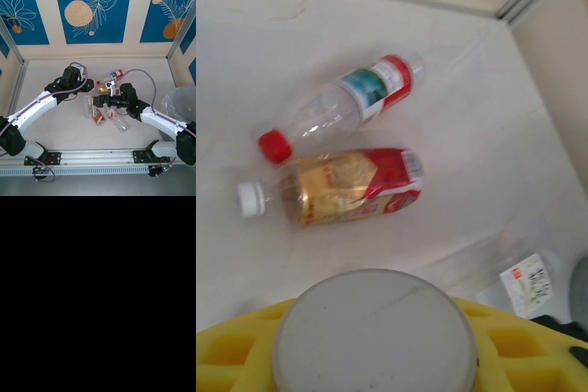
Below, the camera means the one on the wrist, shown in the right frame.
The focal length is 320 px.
(1) What's the depth to the gold-and-red bottle near (353,190)? Give it in centimetres. Just the number.
Solution: 30.1
(2) Depth estimate for the red-capped bottle near (340,101), please. Give it in centimetres. Just the number.
Solution: 32.7
(3) Which sits further from the lens, pixel (227,24) or pixel (466,207)?
Solution: pixel (466,207)
(4) Does the camera see pixel (249,347) from a shorter distance than pixel (307,162)? Return a boolean.
Solution: True
(5) Say the depth of pixel (520,184). Give it in centimetres. Just the number.
Solution: 52.7
(6) distance camera pixel (454,216)
Give it in centimetres. Just the number.
Solution: 43.3
